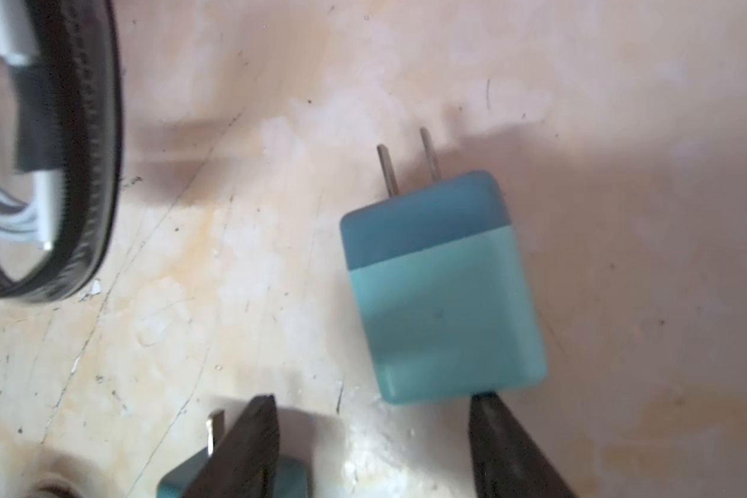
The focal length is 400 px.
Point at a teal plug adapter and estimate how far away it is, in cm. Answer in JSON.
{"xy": [438, 282], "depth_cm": 9.2}
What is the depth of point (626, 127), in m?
0.105
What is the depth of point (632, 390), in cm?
9.9
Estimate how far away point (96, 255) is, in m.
0.102
